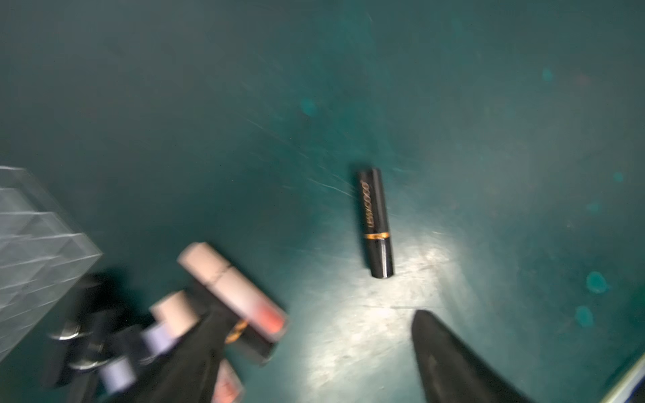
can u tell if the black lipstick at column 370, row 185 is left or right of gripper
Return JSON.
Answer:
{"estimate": "right"}
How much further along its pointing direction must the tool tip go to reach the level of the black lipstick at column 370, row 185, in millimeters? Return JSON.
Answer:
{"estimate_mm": 103}
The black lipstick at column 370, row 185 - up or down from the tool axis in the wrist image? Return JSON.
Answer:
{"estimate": "up"}
